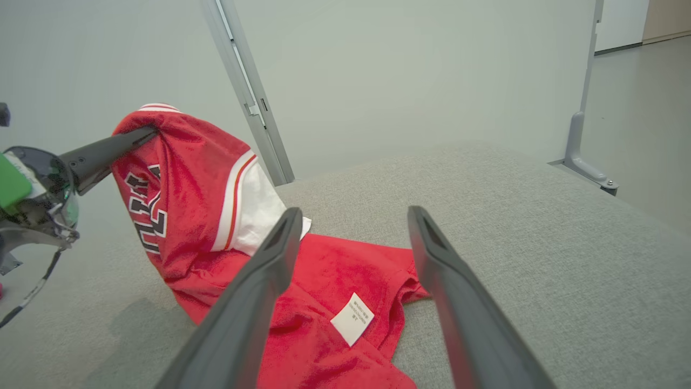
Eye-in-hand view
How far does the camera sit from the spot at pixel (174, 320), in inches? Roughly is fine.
Roughly 11 in.
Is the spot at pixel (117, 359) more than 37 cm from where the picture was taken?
No.
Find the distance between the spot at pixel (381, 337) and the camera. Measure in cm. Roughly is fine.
Roughly 21 cm.
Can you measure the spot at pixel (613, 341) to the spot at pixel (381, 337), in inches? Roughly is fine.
Roughly 7 in.
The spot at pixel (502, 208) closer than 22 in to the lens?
Yes.
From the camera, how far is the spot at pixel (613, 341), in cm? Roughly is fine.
Roughly 18 cm.
